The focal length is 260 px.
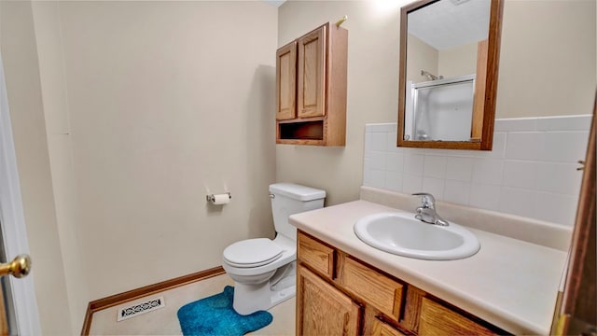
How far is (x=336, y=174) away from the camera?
68.3 inches

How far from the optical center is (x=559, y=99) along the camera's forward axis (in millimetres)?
848

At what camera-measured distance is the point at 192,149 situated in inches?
76.4

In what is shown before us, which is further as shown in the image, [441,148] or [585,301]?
[441,148]

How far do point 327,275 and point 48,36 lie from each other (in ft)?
5.46

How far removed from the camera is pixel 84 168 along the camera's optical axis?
5.23 feet

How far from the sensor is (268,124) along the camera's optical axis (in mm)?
2270

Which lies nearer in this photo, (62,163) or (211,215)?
(62,163)

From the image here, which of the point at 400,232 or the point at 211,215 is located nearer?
the point at 400,232

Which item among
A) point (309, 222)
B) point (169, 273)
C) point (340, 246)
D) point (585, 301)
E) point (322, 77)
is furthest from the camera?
point (169, 273)

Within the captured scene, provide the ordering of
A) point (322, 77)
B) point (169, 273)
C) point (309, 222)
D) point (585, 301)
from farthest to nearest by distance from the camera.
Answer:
1. point (169, 273)
2. point (322, 77)
3. point (309, 222)
4. point (585, 301)

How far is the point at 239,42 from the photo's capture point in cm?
205

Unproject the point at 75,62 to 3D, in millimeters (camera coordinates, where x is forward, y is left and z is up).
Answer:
(1516, 1307, 619)

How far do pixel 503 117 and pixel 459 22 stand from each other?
43 centimetres

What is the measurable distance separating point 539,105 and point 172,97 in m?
1.98

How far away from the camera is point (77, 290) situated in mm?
1451

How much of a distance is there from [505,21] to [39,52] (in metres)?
1.81

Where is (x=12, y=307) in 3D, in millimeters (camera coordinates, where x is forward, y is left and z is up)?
(588, 649, -317)

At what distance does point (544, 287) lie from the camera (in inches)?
25.8

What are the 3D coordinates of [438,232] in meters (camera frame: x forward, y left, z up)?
(1.07, -0.58, -0.27)

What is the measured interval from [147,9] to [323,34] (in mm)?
1176

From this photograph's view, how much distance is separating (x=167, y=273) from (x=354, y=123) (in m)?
1.74

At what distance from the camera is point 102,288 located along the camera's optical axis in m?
1.73
